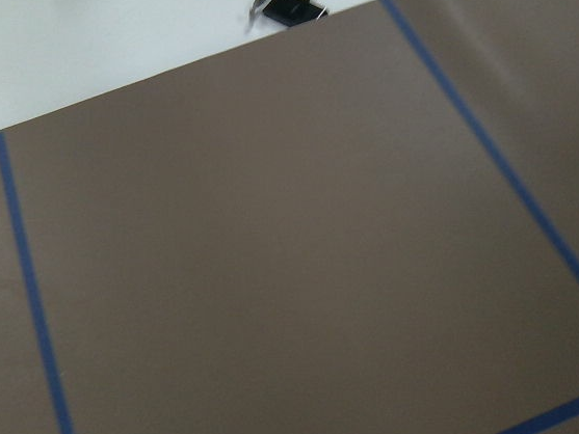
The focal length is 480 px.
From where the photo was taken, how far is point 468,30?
0.464m

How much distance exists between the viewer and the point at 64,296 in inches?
15.32

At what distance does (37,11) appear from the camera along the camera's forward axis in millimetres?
641

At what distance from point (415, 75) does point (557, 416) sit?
300 millimetres

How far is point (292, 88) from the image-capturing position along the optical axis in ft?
1.477

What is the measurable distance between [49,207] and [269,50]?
0.821 feet

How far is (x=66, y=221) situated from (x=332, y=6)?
42.0 centimetres

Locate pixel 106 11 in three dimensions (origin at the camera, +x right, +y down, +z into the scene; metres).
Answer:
(-0.242, -0.272, 0.633)

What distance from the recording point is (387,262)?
38.6 cm

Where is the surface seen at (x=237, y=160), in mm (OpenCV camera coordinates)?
(-46, -50, 426)

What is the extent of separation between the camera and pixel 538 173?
0.407 m

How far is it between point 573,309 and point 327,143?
9.11 inches

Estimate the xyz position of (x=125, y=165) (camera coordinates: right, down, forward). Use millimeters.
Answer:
(-147, -46, 430)

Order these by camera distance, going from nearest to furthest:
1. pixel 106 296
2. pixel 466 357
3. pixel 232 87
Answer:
pixel 466 357 < pixel 106 296 < pixel 232 87

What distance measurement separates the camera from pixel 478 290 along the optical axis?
1.227 feet

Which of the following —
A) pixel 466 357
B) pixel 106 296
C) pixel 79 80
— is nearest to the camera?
pixel 466 357

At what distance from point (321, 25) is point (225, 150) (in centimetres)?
16.3

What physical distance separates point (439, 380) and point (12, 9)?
69.4cm

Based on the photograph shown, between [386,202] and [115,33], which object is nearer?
[386,202]

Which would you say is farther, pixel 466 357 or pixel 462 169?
pixel 462 169

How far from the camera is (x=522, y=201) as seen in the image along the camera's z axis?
1.307 ft

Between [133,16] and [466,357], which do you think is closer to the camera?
[466,357]

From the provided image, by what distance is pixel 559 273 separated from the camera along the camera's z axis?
0.376 metres
